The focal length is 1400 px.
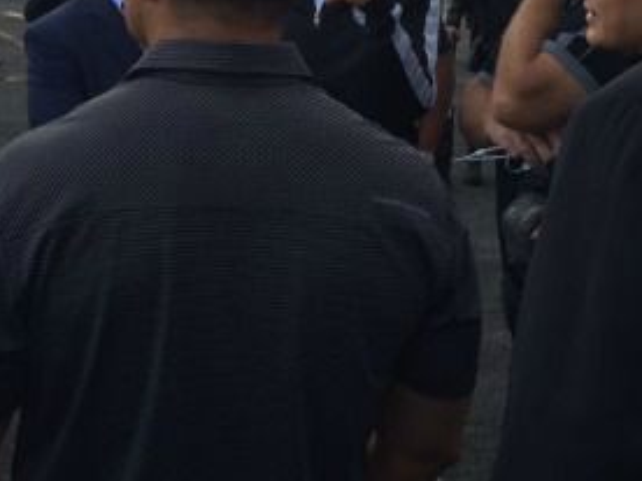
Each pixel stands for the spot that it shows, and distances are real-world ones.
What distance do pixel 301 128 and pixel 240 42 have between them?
15 cm

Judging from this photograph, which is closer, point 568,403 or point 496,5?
point 568,403

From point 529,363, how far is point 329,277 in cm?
35

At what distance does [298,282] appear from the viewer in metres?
1.83

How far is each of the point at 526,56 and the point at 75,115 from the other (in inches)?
56.0

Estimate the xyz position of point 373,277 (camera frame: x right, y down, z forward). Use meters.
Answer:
(0.07, 0.05, 1.88)

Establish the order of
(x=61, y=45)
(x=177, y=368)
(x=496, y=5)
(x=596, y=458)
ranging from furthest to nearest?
(x=496, y=5), (x=61, y=45), (x=177, y=368), (x=596, y=458)

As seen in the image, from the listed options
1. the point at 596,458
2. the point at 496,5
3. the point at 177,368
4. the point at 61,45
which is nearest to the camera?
the point at 596,458

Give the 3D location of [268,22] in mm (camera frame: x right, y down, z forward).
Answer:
(-73, -304, 1939)

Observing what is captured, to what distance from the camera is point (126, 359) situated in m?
1.81

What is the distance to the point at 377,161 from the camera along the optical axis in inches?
75.0

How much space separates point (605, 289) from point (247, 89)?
62cm

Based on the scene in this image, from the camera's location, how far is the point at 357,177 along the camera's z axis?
1873 millimetres

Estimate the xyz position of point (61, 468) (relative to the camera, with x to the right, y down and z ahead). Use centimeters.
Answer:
(-35, 31, 190)

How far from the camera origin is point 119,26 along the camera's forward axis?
3.51 m

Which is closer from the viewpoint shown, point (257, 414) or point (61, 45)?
point (257, 414)

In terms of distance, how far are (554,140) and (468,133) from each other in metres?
0.80

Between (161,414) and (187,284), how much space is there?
177mm

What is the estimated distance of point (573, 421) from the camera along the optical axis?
1.53 m

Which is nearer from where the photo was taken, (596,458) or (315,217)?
(596,458)

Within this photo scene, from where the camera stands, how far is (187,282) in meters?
1.79

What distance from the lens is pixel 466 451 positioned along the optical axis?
5174mm

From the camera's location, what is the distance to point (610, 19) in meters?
2.75
